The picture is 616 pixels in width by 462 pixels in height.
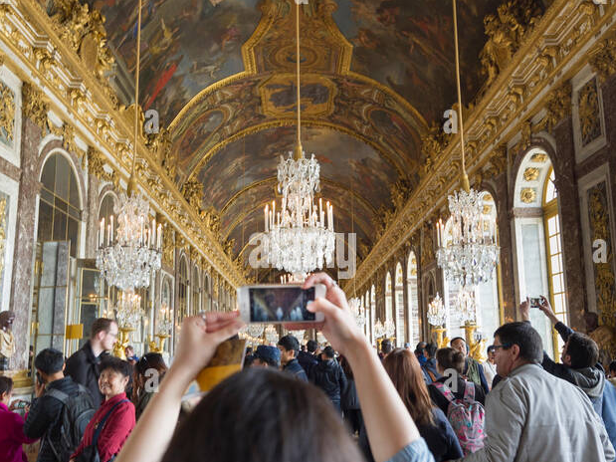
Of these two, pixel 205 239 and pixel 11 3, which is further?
pixel 205 239

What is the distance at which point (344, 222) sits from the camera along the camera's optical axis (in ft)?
114

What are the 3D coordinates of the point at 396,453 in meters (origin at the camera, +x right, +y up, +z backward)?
(0.17, -0.43, -0.95)

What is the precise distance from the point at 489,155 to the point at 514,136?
1.10m

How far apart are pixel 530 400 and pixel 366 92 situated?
17.7 meters

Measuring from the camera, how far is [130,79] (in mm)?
14195

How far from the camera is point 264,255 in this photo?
21.8ft

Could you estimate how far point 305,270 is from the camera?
7019mm

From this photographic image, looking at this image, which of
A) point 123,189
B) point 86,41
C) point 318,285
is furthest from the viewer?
point 123,189

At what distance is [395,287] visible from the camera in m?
24.5

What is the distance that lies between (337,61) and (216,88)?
13.4 ft

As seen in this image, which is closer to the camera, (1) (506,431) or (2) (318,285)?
(2) (318,285)

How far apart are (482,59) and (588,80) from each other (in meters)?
4.42

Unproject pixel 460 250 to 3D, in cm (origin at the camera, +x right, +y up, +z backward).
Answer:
(214, -32, -742)

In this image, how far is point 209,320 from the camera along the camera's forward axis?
116 cm

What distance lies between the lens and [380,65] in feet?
56.1

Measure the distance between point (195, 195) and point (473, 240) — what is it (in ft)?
56.2

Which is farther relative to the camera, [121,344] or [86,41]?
[86,41]

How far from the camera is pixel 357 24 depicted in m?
15.8

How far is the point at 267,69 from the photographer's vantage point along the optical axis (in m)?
18.3

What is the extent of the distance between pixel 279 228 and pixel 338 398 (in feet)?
7.79

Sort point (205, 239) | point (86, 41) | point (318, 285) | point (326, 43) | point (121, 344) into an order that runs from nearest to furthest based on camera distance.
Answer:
1. point (318, 285)
2. point (121, 344)
3. point (86, 41)
4. point (326, 43)
5. point (205, 239)

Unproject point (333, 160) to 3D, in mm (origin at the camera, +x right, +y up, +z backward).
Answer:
(1266, 3227, -26384)
